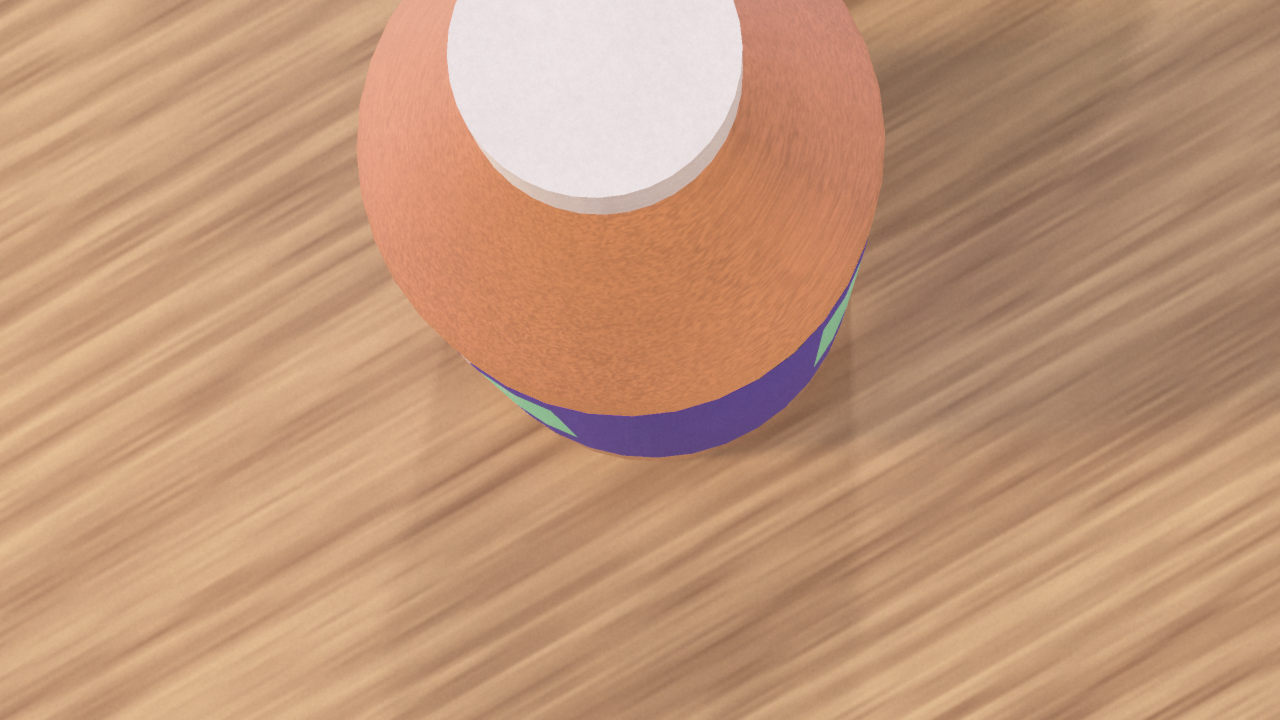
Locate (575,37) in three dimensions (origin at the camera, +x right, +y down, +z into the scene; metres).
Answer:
(-0.007, -0.033, 0.304)

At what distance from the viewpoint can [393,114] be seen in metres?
0.352

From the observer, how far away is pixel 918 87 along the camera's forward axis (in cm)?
49.9

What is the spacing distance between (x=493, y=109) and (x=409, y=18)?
0.189 ft

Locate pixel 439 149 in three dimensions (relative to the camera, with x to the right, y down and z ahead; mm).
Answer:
(-23, -24, 338)

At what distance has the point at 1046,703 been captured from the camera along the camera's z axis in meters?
0.490

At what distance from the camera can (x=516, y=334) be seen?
351 millimetres

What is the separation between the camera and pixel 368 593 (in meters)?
0.496

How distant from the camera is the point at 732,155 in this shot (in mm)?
328

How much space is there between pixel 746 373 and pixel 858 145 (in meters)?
0.031

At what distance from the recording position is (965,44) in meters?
0.500

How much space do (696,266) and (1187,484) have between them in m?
0.179

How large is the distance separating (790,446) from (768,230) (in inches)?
6.19

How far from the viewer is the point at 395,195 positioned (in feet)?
1.159

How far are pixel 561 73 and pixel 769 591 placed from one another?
20.4cm

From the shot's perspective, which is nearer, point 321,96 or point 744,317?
point 744,317

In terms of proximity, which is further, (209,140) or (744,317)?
(209,140)

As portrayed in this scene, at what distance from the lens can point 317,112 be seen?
0.503m

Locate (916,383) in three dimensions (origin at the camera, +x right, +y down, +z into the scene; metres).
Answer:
(0.046, 0.004, 0.495)

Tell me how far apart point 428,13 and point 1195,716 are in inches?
8.07
